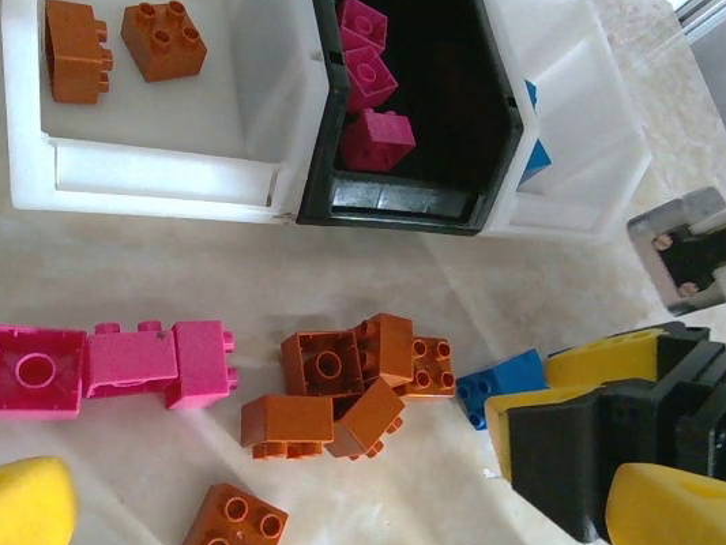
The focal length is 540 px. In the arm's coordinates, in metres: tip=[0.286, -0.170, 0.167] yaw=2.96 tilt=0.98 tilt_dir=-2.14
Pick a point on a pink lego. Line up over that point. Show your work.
Pink lego: pixel (33, 380)
Going straight down, the gripper lands at: (154, 514)
Gap right in the image ≈ -0.054 m
Gap up in the image ≈ 0.043 m
Image right, in the arm's axes = (cos(yaw), sin(yaw)) = (cos(2.96), sin(2.96)) = (-0.984, 0.181)
Image up, in the arm's axes = (-sin(yaw), cos(yaw)) = (-0.181, -0.984)
Move = gap right * image right + gap up * image up = -0.054 * (-0.984, 0.181) + 0.043 * (-0.181, -0.984) = (0.045, -0.052) m
New position = tip + move = (0.286, -0.170) + (0.045, -0.052) = (0.331, -0.222) m
Length of the move = sqrt(0.045^2 + (-0.052)^2) = 0.069 m
Already lined up (within 0.02 m)? 0.069 >= 0.02, so no
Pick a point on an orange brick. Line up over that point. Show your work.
Orange brick: pixel (232, 540)
Going straight down, the gripper lands at: (154, 514)
Gap right in the image ≈ 0.027 m
Gap up in the image ≈ -0.009 m
Image right, in the arm's axes = (cos(yaw), sin(yaw)) = (cos(2.96), sin(2.96)) = (-0.984, 0.181)
Image up, in the arm's axes = (-sin(yaw), cos(yaw)) = (-0.181, -0.984)
Move = gap right * image right + gap up * image up = 0.027 * (-0.984, 0.181) + (-0.009) * (-0.181, -0.984) = (-0.025, 0.014) m
New position = tip + move = (0.286, -0.170) + (-0.025, 0.014) = (0.261, -0.156) m
Length of the move = sqrt((-0.025)^2 + 0.014^2) = 0.029 m
Already lined up (within 0.02 m)? 0.029 >= 0.02, so no
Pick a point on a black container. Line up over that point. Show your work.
Black container: pixel (456, 98)
Going straight down, the gripper lands at: (154, 514)
Gap right in the image ≈ 0.133 m
Gap up in the image ≈ 0.235 m
Image right, in the arm's axes = (cos(yaw), sin(yaw)) = (cos(2.96), sin(2.96)) = (-0.984, 0.181)
Image up, in the arm's axes = (-sin(yaw), cos(yaw)) = (-0.181, -0.984)
Move = gap right * image right + gap up * image up = 0.133 * (-0.984, 0.181) + 0.235 * (-0.181, -0.984) = (-0.173, -0.207) m
New position = tip + move = (0.286, -0.170) + (-0.173, -0.207) = (0.113, -0.377) m
Length of the move = sqrt((-0.173)^2 + (-0.207)^2) = 0.270 m
Already lined up (within 0.02 m)? 0.270 >= 0.02, so no
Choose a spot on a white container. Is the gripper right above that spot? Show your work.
White container: pixel (214, 145)
Going straight down, the gripper lands at: (154, 514)
Gap right in the image ≈ 0.004 m
Gap up in the image ≈ 0.184 m
Image right, in the arm's axes = (cos(yaw), sin(yaw)) = (cos(2.96), sin(2.96)) = (-0.984, 0.181)
Image up, in the arm's axes = (-sin(yaw), cos(yaw)) = (-0.181, -0.984)
Move = gap right * image right + gap up * image up = 0.004 * (-0.984, 0.181) + 0.184 * (-0.181, -0.984) = (-0.037, -0.180) m
New position = tip + move = (0.286, -0.170) + (-0.037, -0.180) = (0.249, -0.350) m
Length of the move = sqrt((-0.037)^2 + (-0.180)^2) = 0.184 m
Lined up (within 0.02 m)? 0.184 >= 0.02, so no
